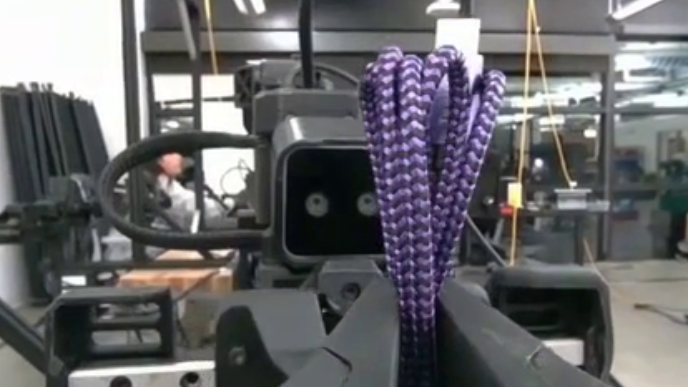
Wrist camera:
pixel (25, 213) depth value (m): 1.67
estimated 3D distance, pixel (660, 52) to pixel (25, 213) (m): 4.97
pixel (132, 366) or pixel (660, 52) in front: pixel (132, 366)
